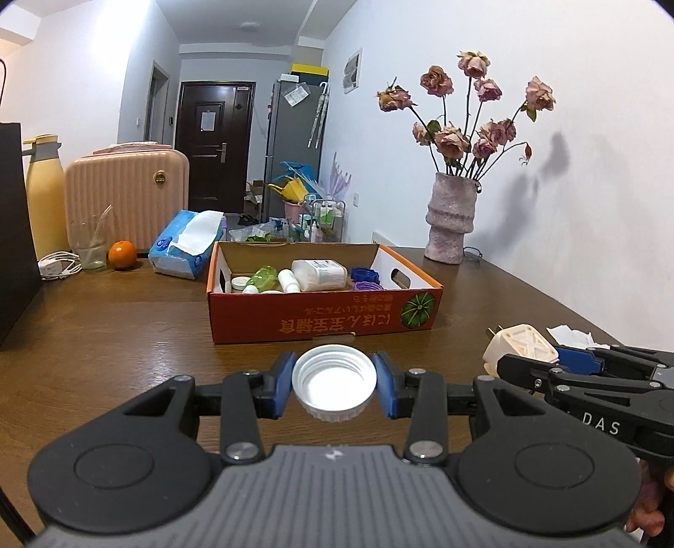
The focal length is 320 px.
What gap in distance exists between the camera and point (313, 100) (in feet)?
9.374

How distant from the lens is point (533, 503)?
37 millimetres

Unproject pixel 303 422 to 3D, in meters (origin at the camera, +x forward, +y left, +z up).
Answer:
(0.278, 0.031, -0.134)

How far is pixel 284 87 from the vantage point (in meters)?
2.736

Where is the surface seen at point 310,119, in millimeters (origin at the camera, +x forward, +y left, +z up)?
(2934, 256, 1669)

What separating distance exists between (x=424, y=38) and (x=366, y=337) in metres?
1.521

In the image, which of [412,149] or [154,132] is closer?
[412,149]

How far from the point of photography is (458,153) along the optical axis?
1.957 ft

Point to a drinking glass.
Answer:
[89, 247]

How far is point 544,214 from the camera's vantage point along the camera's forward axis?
2.302 feet

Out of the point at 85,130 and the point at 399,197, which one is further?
the point at 85,130

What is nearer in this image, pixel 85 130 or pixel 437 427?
pixel 437 427

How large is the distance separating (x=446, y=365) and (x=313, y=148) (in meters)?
3.092

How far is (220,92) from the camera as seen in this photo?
392.4cm

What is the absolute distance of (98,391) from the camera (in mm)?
253

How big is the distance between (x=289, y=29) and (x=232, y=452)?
443.5cm

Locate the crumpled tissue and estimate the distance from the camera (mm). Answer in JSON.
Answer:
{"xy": [571, 336], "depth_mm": 472}

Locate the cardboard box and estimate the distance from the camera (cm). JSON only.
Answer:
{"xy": [324, 314], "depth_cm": 39.8}

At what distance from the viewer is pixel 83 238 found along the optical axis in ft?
1.651

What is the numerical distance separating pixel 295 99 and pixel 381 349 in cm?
311.9
